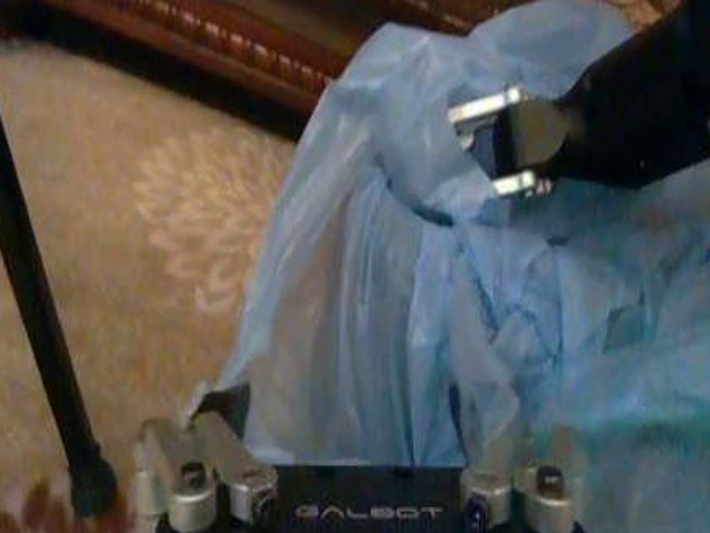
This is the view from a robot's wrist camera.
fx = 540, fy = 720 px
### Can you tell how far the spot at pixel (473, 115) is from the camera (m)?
0.260 m.

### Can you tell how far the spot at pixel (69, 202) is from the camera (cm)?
63.1 cm.

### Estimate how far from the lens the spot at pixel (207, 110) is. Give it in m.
0.925 m.

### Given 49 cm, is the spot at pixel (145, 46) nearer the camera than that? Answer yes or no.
No.

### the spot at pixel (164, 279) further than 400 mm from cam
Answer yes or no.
Yes.

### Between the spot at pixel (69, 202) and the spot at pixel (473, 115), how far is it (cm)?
55.1 cm.

